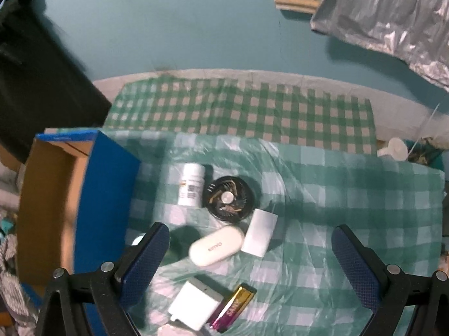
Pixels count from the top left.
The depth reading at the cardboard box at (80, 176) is 29.9cm.
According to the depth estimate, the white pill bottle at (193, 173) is 25.6cm from the camera.
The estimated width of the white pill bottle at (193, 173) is 3.2cm.
